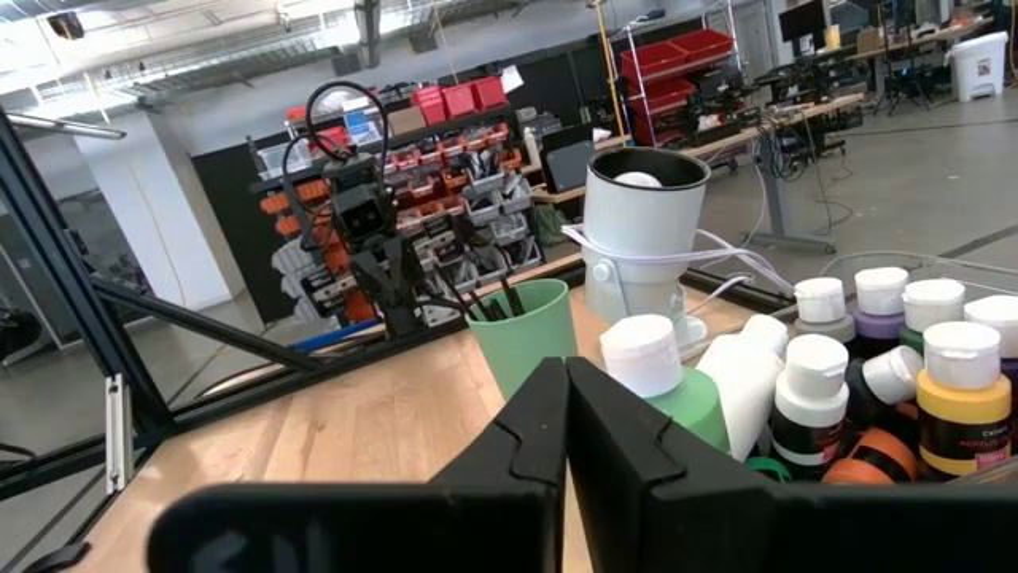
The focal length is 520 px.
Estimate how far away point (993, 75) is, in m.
4.665
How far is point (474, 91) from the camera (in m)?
2.190
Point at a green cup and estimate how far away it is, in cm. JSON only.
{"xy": [525, 339], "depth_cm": 38.9}
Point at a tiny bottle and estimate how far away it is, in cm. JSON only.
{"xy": [812, 392], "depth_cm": 26.7}
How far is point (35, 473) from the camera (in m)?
0.688
